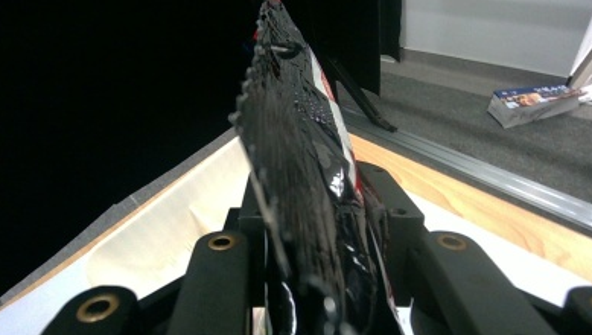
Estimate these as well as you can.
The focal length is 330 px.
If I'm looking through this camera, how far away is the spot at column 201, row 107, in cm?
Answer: 145.3 centimetres
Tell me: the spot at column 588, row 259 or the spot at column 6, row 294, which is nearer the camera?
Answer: the spot at column 588, row 259
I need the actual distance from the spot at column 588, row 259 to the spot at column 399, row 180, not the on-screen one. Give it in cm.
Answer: 20.0 centimetres
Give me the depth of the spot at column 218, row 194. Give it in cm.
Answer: 40.3 centimetres
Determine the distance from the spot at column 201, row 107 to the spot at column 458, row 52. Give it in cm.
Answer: 123.9 centimetres
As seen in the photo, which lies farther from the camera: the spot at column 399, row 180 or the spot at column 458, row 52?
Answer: the spot at column 458, row 52
